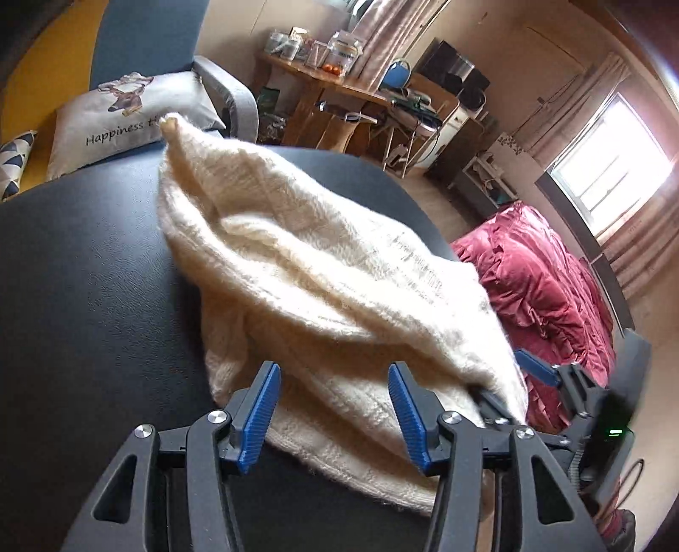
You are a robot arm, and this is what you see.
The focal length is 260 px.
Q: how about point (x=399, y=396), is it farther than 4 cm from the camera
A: Yes.
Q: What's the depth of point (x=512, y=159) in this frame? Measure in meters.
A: ~1.750 m.
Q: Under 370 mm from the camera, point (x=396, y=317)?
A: Yes.
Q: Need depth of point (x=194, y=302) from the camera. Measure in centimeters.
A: ~16.5 cm.
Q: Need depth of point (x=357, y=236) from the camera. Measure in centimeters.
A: ~20.0 cm.
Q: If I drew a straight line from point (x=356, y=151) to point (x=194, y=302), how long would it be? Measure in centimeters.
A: ~127.2 cm.
